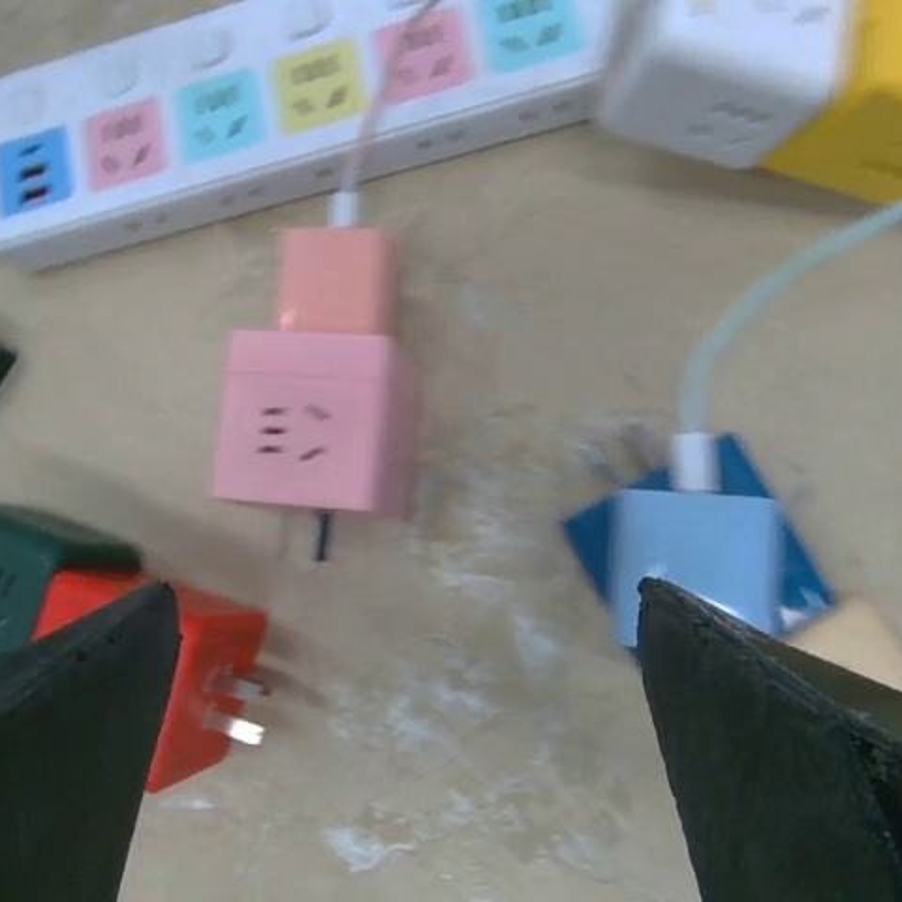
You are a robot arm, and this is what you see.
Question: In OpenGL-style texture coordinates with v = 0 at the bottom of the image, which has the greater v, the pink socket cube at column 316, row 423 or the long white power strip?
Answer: The long white power strip

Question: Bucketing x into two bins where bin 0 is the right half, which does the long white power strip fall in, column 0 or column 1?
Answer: Column 1

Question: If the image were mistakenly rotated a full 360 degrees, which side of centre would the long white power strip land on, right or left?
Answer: Left

